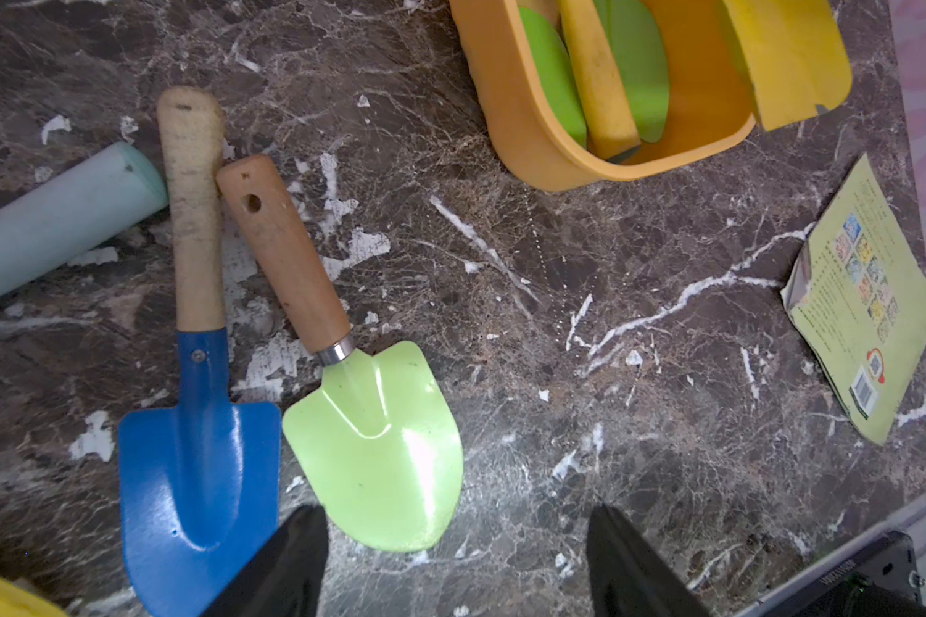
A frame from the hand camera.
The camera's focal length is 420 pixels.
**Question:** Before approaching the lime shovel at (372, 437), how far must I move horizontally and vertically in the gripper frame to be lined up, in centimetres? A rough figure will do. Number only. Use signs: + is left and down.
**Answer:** 4, 7

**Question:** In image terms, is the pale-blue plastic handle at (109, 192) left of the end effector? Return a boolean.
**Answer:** True

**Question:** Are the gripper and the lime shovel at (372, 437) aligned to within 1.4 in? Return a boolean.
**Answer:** False

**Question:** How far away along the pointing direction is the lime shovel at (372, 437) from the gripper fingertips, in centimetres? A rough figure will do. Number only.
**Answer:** 9

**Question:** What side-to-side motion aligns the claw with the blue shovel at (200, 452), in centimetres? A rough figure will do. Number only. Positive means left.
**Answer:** 11

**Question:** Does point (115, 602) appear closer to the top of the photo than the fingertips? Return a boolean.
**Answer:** False

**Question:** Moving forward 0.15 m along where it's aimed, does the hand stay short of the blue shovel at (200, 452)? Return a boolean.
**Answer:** False

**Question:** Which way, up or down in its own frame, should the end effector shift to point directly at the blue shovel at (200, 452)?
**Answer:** down

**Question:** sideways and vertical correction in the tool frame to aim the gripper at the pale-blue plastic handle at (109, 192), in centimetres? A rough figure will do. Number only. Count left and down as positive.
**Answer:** 13, -5

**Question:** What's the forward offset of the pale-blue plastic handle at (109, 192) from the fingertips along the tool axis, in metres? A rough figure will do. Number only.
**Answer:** 0.09

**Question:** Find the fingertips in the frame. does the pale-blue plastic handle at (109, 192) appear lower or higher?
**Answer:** Higher

